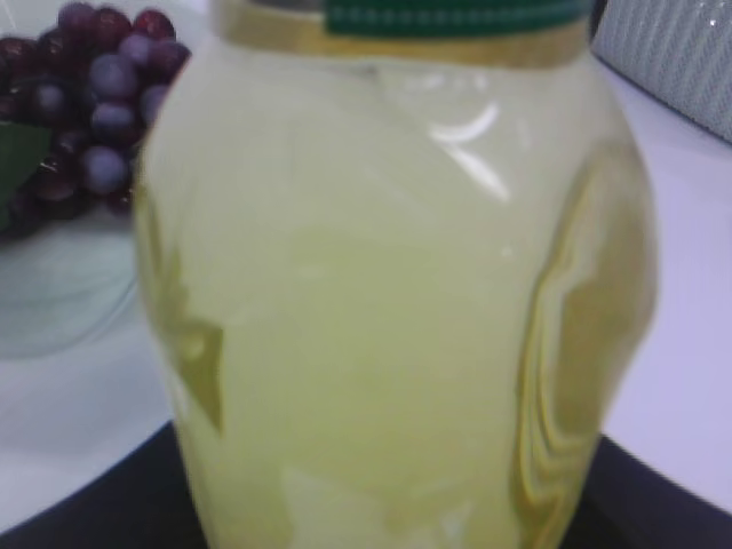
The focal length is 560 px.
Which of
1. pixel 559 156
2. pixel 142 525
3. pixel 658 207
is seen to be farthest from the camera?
pixel 559 156

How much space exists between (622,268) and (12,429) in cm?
24.2

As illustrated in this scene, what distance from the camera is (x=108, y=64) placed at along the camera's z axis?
0.729 feet

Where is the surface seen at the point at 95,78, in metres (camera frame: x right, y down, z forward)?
(-0.106, -0.069, 0.222)

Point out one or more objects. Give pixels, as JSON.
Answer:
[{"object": "bottle", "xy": [388, 299]}]

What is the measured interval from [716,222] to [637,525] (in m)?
0.264

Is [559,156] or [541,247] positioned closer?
[541,247]

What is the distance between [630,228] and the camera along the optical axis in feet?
0.896

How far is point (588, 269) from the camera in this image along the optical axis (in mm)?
253

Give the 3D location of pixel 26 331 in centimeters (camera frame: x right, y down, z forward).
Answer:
(-12.1, 2.7, 20.2)

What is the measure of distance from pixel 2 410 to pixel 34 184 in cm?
8.5

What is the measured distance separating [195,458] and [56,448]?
0.117m

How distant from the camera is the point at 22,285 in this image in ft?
0.707

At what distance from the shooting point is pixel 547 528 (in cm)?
8.2

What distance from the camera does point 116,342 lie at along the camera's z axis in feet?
0.661

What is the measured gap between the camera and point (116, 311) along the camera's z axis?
21.1 centimetres

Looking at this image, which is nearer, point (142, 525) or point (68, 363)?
point (142, 525)

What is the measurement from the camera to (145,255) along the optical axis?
8.99 inches
